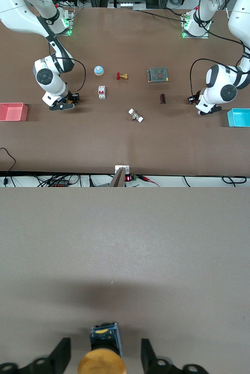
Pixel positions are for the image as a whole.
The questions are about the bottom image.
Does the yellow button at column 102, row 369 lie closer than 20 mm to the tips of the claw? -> no
